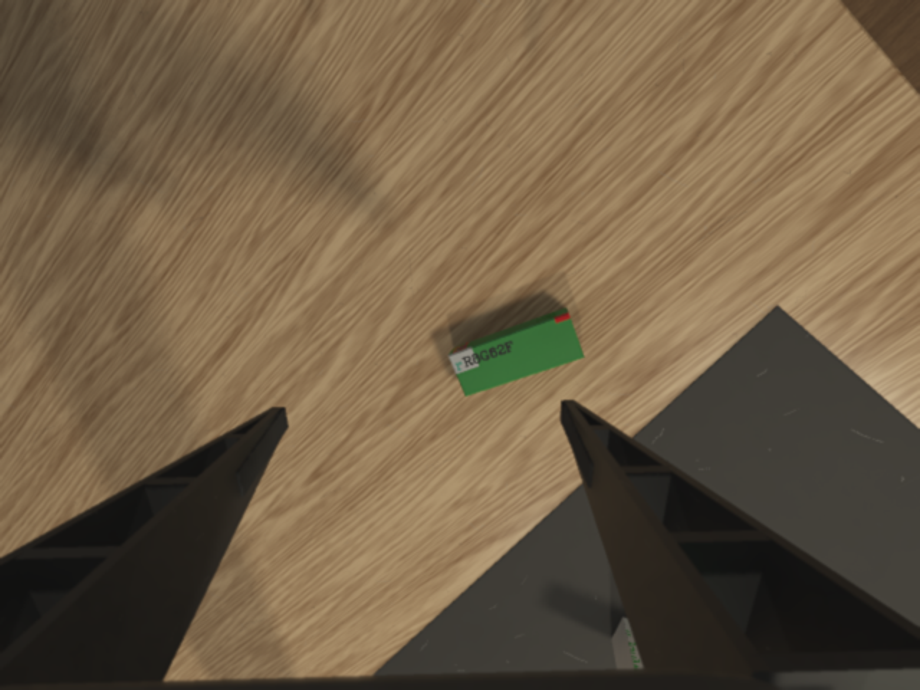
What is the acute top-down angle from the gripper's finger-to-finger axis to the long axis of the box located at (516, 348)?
21°
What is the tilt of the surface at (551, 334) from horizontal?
0°
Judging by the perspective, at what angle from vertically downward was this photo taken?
17°
